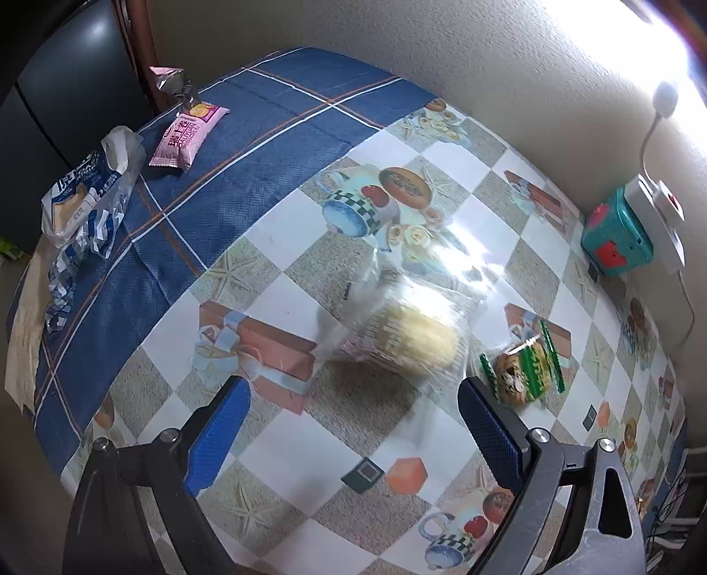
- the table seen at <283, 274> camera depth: 192 mm
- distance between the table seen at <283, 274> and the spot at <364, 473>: 151 mm
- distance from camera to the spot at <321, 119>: 246 mm
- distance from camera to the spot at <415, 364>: 149 mm
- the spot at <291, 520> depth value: 142 mm
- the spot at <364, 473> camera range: 159 mm
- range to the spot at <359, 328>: 158 mm
